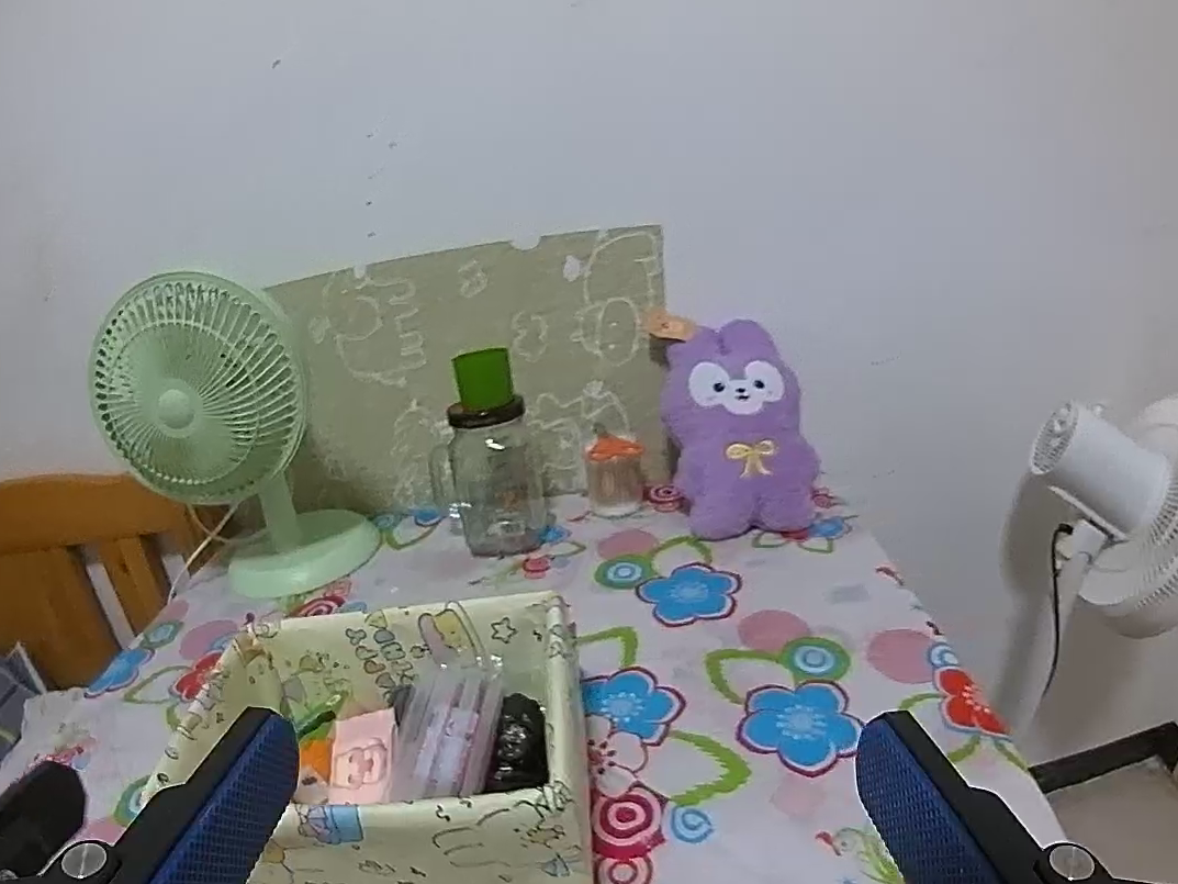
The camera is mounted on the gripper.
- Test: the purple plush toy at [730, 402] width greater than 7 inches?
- No
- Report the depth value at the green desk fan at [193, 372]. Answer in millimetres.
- 476 millimetres
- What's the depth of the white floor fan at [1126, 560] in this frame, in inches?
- 21.5 inches
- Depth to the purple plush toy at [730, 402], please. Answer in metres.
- 0.603 metres
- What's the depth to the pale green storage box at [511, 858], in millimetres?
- 245 millimetres
